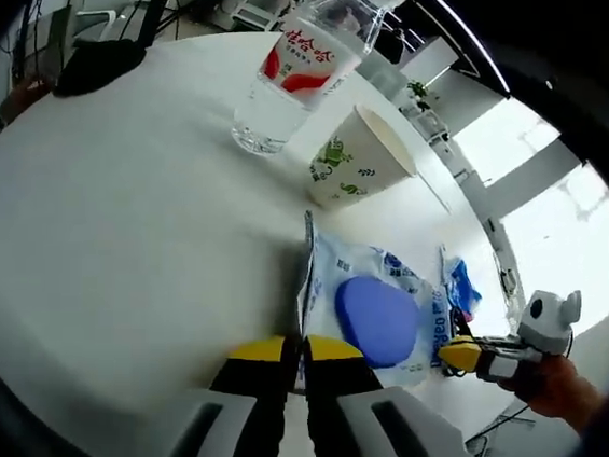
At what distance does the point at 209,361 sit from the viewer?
94mm

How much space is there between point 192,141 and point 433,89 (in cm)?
678.7

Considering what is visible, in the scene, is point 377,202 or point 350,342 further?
point 377,202

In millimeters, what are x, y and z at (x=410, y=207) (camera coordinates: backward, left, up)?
(-343, -172, 35)

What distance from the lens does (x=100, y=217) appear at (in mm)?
88

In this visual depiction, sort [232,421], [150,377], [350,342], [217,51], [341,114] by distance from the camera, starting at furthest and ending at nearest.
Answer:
[341,114]
[217,51]
[350,342]
[150,377]
[232,421]

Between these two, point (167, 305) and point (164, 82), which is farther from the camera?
point (164, 82)

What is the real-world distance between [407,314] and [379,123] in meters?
0.17

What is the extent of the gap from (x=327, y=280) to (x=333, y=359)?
0.07 m

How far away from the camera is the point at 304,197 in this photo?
0.19 meters

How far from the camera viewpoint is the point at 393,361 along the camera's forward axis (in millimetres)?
154

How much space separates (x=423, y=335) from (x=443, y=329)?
2.8 centimetres

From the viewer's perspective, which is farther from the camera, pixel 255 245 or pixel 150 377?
pixel 255 245

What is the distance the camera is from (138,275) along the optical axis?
92 mm

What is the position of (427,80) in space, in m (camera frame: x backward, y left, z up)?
(-4.312, -3.187, 3.830)

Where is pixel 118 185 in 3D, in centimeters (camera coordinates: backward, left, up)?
(-10.1, 11.1, 2.7)

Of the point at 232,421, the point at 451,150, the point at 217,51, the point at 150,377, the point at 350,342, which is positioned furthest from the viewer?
the point at 451,150

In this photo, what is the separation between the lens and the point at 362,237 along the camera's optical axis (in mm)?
218

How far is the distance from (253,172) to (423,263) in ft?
0.83

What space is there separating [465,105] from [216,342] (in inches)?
222.06

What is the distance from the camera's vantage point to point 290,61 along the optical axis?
0.12m

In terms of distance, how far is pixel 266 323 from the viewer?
4.85 inches

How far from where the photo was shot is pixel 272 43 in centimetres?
38.3
